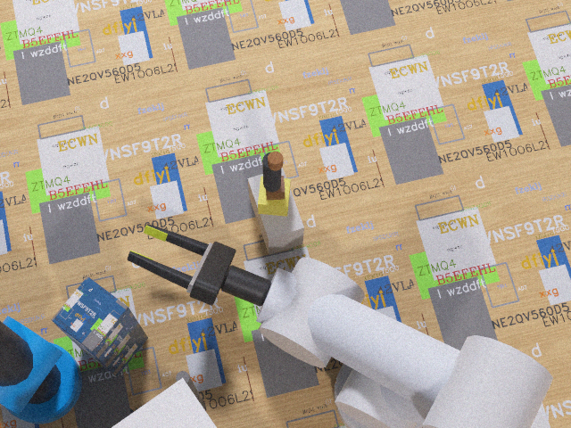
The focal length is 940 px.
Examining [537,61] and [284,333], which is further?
[537,61]

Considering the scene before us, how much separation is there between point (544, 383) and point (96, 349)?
55.9cm

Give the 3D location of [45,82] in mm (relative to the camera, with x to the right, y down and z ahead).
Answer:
(-396, -217, 1546)

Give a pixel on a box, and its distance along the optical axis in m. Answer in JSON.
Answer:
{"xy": [101, 326], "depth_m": 1.208}

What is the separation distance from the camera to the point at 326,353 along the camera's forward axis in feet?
4.204

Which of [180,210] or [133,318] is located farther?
[180,210]

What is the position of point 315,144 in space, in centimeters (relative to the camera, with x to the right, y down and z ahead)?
(4.8, -11.3, 151.4)

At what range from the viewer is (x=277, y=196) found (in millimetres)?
1337

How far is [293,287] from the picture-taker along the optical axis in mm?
1319

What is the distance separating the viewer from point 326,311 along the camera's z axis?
1275 mm

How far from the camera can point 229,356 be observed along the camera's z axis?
1400 mm

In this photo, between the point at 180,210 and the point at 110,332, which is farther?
the point at 180,210

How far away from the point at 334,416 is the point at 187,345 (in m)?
0.242

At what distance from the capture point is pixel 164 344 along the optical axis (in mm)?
1405

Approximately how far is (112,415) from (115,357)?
4.41 inches

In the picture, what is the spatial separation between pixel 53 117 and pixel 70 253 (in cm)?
23.6

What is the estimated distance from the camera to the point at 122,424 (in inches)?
43.78

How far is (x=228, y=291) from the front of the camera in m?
1.336
